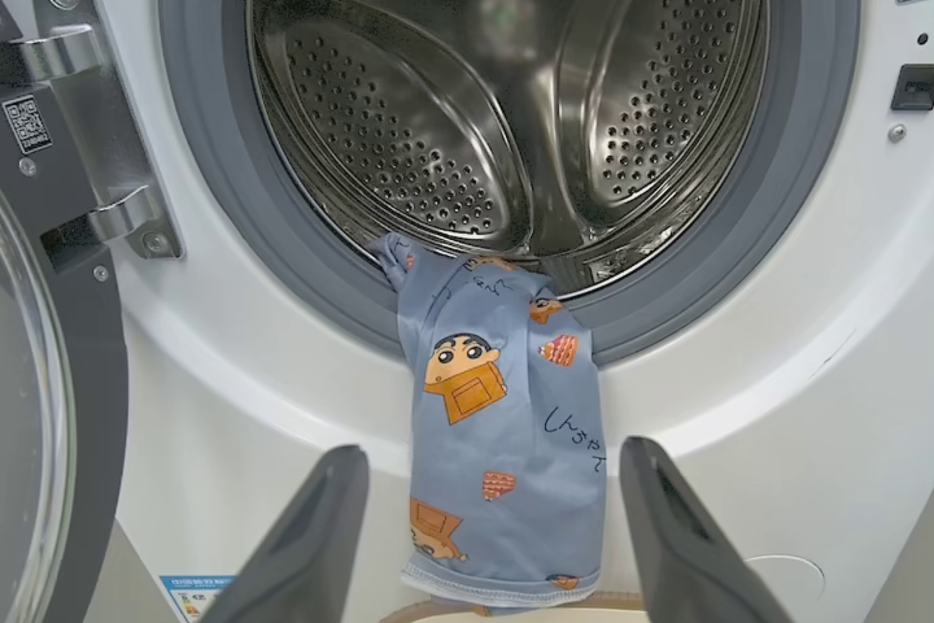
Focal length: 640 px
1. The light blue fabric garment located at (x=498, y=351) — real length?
0.223 m.
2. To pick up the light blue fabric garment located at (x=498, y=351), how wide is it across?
0.112 m.
